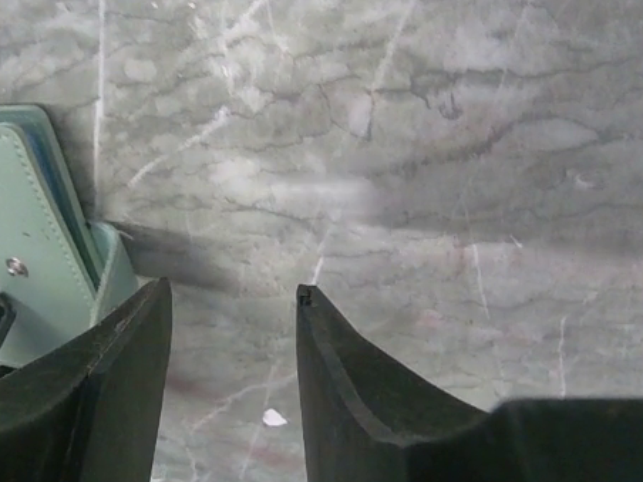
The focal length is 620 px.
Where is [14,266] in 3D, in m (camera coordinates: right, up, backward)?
(-0.106, -0.009, -0.204)

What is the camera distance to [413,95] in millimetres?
144

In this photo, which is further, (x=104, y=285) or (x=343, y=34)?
(x=104, y=285)

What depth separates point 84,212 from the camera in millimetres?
200

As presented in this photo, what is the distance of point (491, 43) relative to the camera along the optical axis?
13.2 cm

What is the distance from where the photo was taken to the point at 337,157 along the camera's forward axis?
0.159m

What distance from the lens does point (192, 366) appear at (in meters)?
0.227

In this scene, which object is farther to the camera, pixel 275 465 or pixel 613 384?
pixel 275 465

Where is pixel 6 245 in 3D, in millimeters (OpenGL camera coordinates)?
(-107, -2, -198)

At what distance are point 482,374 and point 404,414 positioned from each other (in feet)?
0.389

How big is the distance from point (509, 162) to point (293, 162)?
5.4 centimetres

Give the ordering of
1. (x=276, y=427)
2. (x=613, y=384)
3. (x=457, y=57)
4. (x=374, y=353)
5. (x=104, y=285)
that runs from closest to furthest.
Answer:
(x=374, y=353), (x=457, y=57), (x=613, y=384), (x=104, y=285), (x=276, y=427)

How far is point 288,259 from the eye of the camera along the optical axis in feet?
0.601

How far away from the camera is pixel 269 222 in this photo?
0.583 feet

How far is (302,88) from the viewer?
5.94 inches

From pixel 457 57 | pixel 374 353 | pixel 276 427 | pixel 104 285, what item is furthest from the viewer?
pixel 276 427

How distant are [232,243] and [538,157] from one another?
0.089 metres

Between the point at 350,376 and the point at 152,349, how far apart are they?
4.7cm

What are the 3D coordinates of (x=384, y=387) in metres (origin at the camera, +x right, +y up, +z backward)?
(0.008, -0.019, -0.084)

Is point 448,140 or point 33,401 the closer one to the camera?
point 33,401

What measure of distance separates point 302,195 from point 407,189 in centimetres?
2.9

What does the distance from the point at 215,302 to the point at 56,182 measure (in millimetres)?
64

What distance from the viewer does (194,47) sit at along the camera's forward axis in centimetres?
15.3
